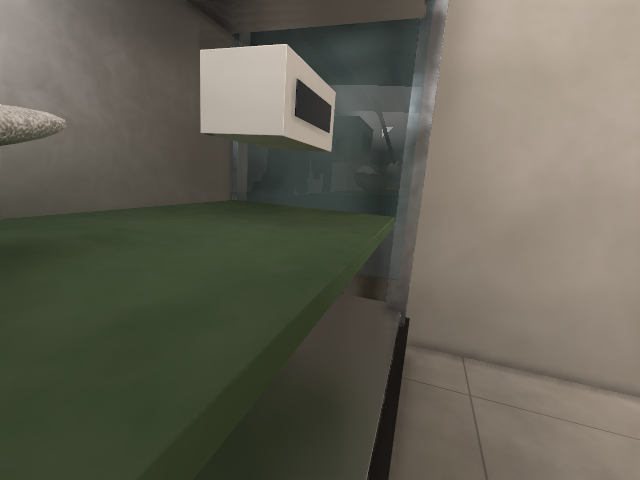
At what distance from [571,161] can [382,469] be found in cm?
98.6

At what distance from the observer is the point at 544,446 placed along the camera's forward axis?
2.476ft

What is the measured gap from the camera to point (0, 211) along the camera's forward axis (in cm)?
52.5

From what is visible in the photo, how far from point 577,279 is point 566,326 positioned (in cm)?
16.0

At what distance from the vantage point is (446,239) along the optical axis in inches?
42.26

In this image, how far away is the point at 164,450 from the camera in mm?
111

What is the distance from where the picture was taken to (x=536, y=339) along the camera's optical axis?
103.5 centimetres

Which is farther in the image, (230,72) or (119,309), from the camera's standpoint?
(230,72)

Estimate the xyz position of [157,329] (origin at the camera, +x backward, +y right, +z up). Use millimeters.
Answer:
(-190, -100, -55)

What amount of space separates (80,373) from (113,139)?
712mm

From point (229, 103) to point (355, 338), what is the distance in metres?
0.635

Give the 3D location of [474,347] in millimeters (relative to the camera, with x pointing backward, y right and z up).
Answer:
(-1105, 555, -386)

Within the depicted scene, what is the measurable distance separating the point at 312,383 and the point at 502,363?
2.653ft

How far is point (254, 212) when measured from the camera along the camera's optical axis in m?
0.760

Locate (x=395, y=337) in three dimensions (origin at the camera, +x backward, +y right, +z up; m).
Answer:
(-0.847, 0.208, -0.269)

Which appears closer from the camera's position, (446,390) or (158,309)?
(158,309)

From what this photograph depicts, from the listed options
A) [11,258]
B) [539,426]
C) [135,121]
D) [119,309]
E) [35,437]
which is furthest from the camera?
[539,426]

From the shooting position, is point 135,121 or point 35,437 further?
point 135,121

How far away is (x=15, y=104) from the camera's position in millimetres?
525

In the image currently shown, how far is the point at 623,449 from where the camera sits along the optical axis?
30.03 inches

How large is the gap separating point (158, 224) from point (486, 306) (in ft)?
3.429

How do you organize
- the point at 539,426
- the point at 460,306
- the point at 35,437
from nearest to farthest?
the point at 35,437 → the point at 539,426 → the point at 460,306

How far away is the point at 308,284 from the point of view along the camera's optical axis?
0.287 meters
